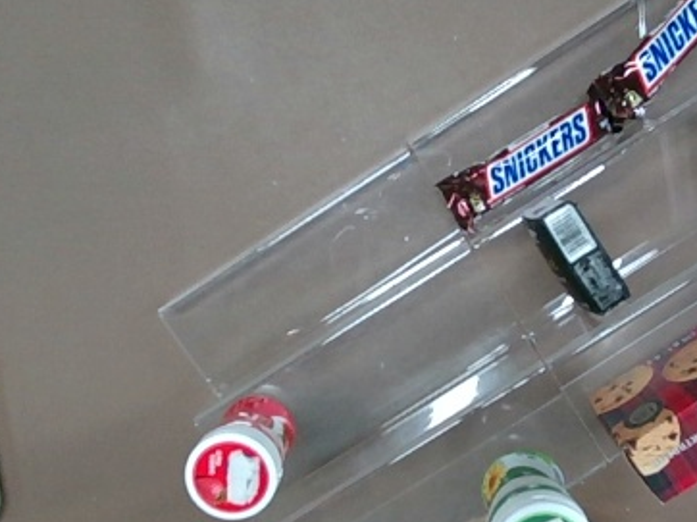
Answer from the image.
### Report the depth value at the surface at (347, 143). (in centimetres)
58.2 centimetres

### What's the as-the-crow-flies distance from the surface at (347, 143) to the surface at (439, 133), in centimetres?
7.0 centimetres

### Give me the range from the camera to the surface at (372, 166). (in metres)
0.580 metres

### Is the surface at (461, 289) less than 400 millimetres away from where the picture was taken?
no

